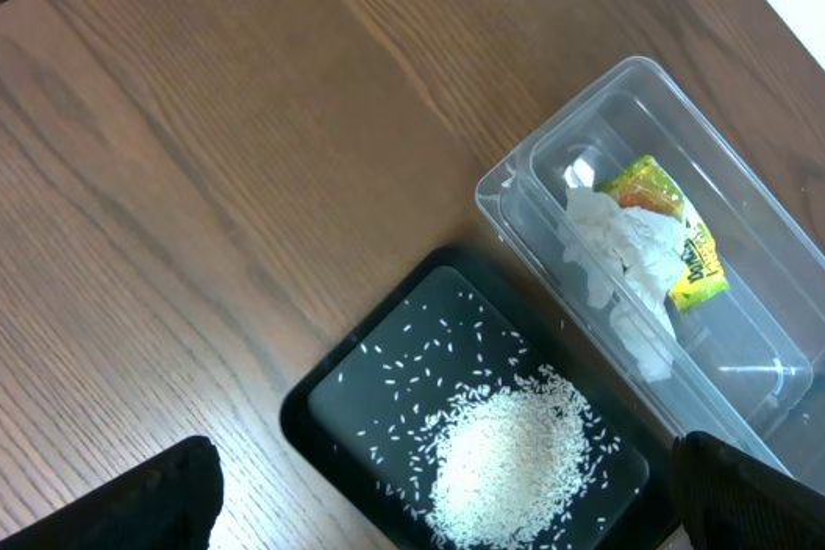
Measured only along the gripper's pointing direction, how far away from the fingertips is the wrapper at [700, 267]?
a) 0.201 meters
b) 0.300 meters
c) 0.446 meters
Answer:
b)
The wrapper at [700, 267] left of the gripper?
a) Yes
b) No
Answer:
b)
